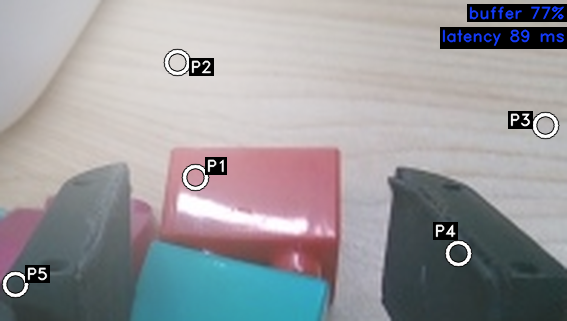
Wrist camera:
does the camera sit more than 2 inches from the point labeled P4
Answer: yep
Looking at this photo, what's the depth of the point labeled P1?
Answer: about 4.0 inches
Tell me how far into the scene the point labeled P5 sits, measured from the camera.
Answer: about 2.7 inches
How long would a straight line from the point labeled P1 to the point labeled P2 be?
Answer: about 3.0 inches
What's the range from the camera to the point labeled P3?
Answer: about 6.1 inches
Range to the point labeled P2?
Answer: about 6.7 inches
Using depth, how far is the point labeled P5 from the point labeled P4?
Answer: about 2.2 inches
